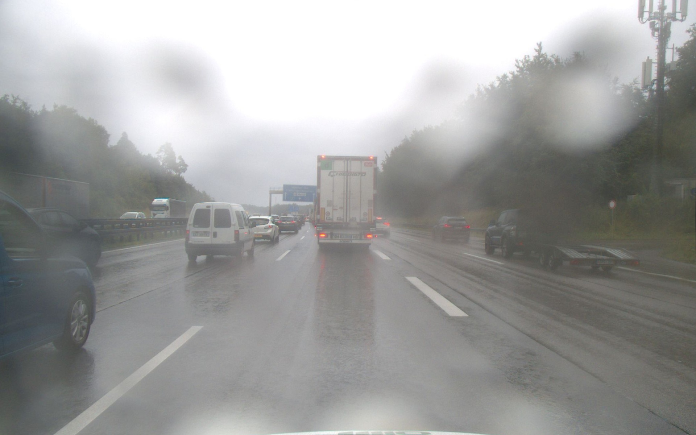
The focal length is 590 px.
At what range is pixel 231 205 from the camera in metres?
18.8

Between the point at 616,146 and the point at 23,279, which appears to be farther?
the point at 616,146

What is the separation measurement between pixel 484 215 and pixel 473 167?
15.0 m

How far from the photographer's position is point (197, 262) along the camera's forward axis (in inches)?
730

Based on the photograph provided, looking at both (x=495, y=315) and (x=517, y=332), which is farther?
(x=495, y=315)

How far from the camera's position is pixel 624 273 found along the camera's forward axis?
15.8 metres

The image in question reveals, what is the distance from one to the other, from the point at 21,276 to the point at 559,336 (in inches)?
243

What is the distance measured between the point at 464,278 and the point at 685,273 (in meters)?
5.86

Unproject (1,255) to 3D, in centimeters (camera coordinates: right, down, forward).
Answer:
(-299, 34, 497)

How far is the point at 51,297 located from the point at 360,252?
64.5ft

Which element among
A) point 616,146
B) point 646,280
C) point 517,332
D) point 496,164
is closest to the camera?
point 517,332

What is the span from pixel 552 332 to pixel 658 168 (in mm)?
45734

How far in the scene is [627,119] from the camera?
61.5 metres

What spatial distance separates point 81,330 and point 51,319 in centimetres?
60

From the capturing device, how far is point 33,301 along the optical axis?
5.38m

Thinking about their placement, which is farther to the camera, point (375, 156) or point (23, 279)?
point (375, 156)

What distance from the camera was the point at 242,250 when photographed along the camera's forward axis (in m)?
19.1

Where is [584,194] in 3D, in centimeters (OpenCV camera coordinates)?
(1792, -144, 4551)

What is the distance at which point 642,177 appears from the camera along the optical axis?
183 feet

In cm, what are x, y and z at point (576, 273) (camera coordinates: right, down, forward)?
(603, 153, 1587)

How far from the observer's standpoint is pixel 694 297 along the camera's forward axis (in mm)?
11913

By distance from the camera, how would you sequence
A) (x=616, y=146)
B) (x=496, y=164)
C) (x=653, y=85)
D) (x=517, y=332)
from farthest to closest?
(x=496, y=164), (x=616, y=146), (x=653, y=85), (x=517, y=332)

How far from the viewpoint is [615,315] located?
51.1 feet
